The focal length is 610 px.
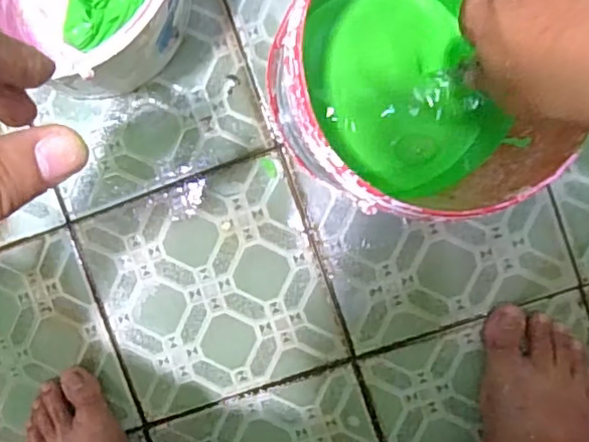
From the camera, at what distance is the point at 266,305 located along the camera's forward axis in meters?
0.568

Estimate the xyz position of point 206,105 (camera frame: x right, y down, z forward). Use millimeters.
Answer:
(-83, -104, 544)

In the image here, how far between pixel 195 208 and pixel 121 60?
0.486 ft

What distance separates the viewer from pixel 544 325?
22.78 inches

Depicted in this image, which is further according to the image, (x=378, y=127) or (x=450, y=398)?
(x=450, y=398)

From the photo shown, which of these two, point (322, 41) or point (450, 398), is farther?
point (450, 398)

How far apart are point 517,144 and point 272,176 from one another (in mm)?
196

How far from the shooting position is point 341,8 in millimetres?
521

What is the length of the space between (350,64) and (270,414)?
1.054 feet

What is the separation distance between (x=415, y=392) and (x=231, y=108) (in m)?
0.306

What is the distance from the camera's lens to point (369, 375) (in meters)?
0.585

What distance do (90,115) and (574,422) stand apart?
1.612 feet

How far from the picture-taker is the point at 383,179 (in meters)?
0.546

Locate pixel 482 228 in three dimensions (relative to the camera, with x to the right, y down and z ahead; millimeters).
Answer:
(156, 6, 580)

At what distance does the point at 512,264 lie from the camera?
586 mm

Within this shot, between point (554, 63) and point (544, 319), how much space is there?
13.95 inches

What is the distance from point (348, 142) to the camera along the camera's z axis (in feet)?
1.764

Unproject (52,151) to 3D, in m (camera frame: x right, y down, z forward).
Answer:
(-0.071, -0.020, 0.169)

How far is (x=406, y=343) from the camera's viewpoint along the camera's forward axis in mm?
586

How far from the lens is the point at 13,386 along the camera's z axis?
0.553 m
